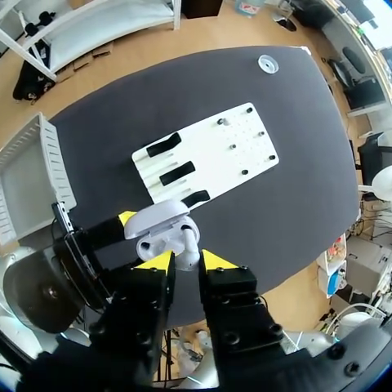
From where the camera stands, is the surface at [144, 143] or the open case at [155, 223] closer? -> The open case at [155, 223].
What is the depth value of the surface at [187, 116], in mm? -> About 341 mm.
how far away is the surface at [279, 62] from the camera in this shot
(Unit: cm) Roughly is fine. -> About 35 cm.
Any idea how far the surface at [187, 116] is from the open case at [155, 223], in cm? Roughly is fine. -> About 29 cm.
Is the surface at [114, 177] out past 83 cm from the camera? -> Nope.
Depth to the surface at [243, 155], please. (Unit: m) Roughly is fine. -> About 0.36 m.
